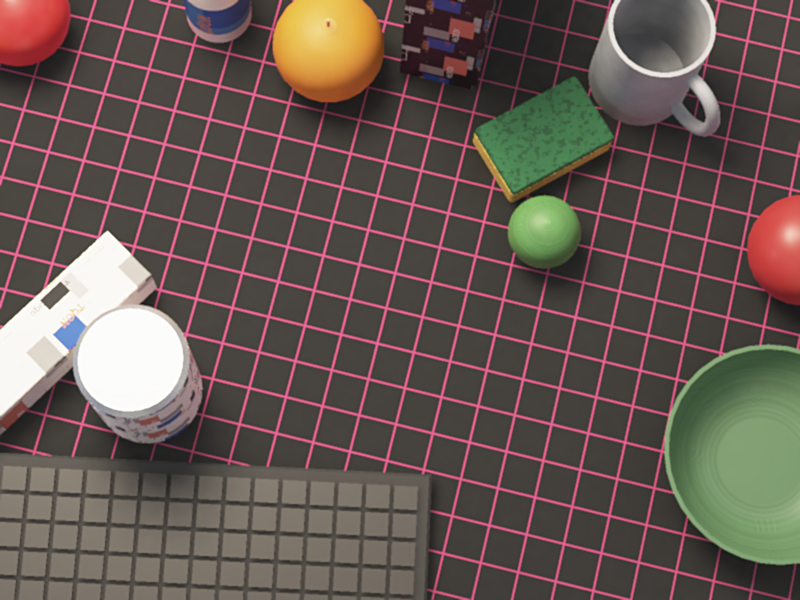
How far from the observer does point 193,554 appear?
45.29 inches

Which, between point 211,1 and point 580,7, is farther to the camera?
point 580,7

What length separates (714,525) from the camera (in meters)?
1.160

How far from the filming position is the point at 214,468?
116.5 centimetres

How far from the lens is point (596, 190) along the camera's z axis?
1.236m

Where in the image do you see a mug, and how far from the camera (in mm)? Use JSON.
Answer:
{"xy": [655, 49], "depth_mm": 1259}

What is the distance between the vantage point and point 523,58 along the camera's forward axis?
125.9cm

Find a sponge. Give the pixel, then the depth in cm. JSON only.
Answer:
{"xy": [542, 139], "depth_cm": 121.7}

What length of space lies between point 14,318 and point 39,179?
0.118 meters

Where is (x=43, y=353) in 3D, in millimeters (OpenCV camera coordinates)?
(-242, 36, 1156)

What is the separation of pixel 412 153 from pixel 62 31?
10.41 inches

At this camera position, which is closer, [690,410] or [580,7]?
[690,410]

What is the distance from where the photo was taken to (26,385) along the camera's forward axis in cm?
115.1

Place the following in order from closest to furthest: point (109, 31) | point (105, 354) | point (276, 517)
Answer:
point (105, 354)
point (276, 517)
point (109, 31)

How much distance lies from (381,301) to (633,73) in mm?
237

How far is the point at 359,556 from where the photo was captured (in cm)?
115.4

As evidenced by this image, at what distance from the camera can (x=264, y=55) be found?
49.32 inches

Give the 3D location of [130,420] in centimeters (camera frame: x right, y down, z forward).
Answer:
(-17.2, 7.7, 108.7)

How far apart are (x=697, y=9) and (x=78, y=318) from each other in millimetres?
477
